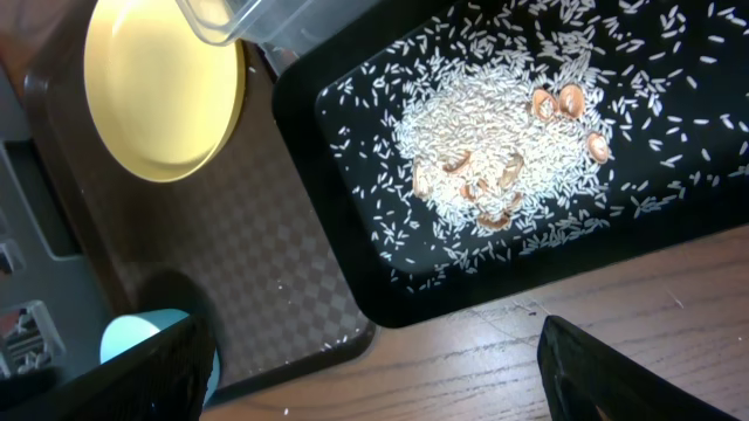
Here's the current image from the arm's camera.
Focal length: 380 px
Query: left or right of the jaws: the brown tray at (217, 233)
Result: left
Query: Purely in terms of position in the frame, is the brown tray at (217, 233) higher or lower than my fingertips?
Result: higher
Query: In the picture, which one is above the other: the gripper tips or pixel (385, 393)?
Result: the gripper tips
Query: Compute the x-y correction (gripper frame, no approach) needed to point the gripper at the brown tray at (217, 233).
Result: left by 14.2 cm, down by 9.2 cm
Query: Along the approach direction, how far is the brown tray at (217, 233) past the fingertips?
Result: about 23.2 cm
